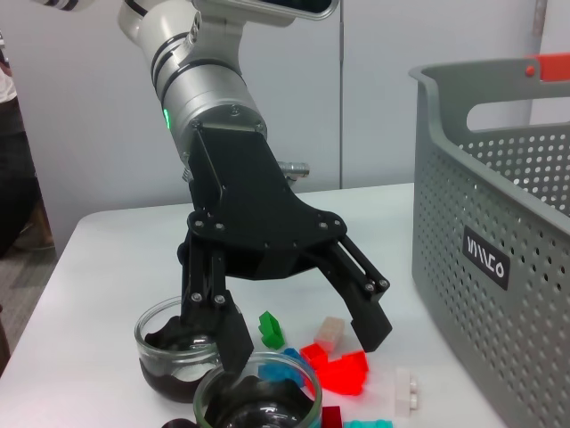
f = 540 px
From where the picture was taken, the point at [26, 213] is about 224.1 cm away.
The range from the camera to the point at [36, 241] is 232.8 cm.
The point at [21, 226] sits 232.3 cm from the camera.
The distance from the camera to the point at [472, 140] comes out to 49.9 cm.
